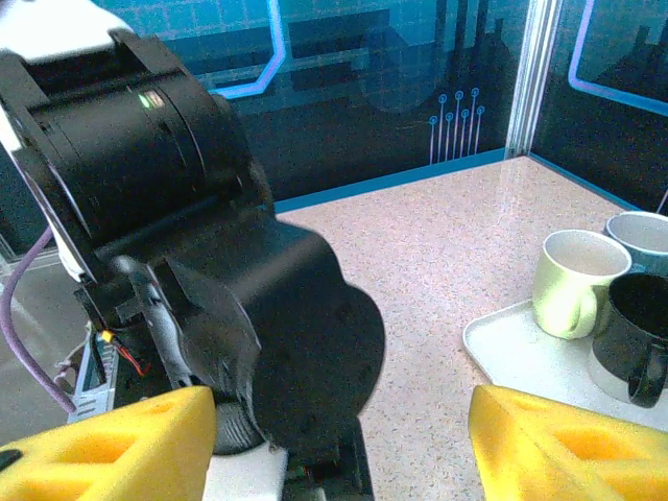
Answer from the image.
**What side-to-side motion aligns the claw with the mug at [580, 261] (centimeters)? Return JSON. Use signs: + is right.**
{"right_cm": 26.6}

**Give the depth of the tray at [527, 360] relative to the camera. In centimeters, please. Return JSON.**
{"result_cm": 44.1}

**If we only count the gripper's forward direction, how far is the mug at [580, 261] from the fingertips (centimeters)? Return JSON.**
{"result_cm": 32.9}

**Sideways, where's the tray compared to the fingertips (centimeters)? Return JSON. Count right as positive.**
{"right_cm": 20.6}

